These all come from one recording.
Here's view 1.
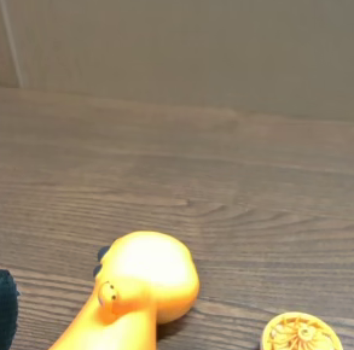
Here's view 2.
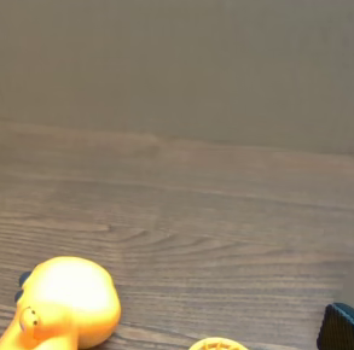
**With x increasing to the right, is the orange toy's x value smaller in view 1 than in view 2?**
no

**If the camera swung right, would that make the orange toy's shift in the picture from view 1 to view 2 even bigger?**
yes

